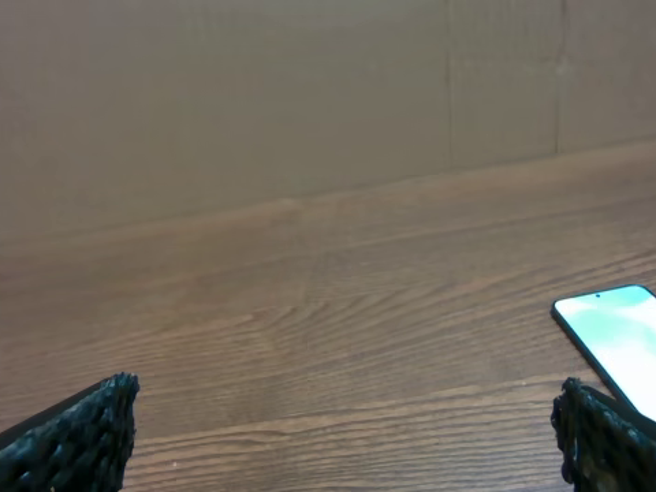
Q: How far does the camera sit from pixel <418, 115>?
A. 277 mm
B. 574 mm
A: B.
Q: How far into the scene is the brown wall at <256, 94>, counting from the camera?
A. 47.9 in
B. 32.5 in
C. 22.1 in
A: C.
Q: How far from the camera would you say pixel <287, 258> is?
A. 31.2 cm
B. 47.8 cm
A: B.
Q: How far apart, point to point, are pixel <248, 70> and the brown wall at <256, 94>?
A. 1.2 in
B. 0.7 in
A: A.
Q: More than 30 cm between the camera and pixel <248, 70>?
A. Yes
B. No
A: A.
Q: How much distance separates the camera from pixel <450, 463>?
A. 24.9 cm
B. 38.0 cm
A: A.
